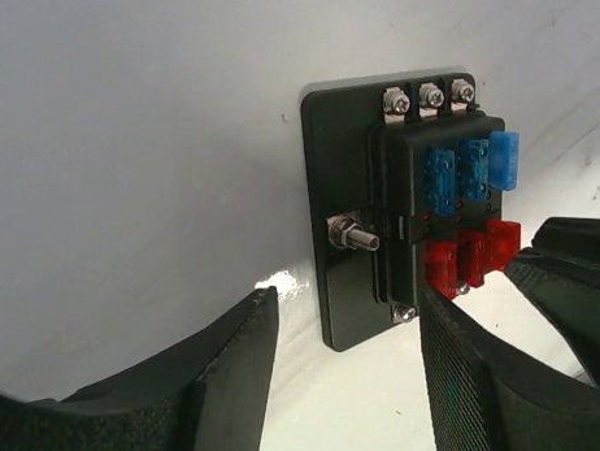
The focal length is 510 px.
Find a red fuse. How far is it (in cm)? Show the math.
Location: (501, 233)
Endpoints: (503, 221), (503, 269)
Span in the image = 269 - 221 = 48 px
Physical span ~ 1.6 cm
Distance from the camera = focal length * physical span / span in the image = 510 * 1.6 / 48 = 17.0 cm
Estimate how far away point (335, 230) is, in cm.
15.5
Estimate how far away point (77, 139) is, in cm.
11.3
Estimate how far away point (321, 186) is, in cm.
15.0
